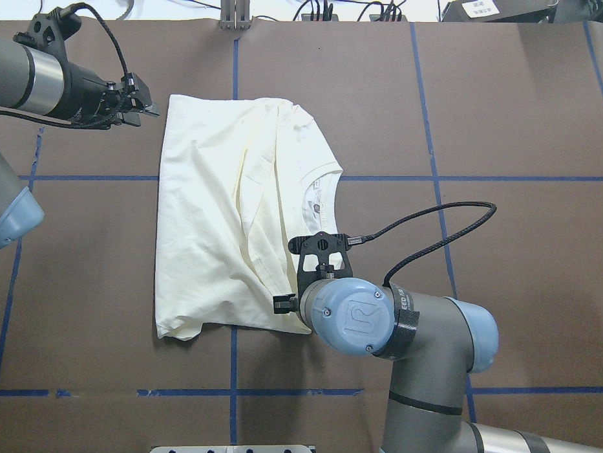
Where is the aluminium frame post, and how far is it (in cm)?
(235, 14), 99.2 cm
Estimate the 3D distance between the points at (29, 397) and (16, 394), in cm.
2.4
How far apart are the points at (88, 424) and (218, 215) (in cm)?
41.7
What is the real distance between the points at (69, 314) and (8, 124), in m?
0.433
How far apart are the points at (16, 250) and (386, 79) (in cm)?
83.3
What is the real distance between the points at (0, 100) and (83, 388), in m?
0.480
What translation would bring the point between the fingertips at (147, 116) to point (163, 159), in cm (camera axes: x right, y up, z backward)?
-0.5, -4.3, -16.8
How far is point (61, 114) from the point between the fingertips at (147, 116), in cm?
17.4
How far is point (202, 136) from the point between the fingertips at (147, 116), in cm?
18.2
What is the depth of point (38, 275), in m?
0.824
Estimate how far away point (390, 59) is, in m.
1.010
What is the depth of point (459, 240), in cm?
85.9
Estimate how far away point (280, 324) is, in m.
0.783
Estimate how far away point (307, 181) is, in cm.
89.2
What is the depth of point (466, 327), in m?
0.469
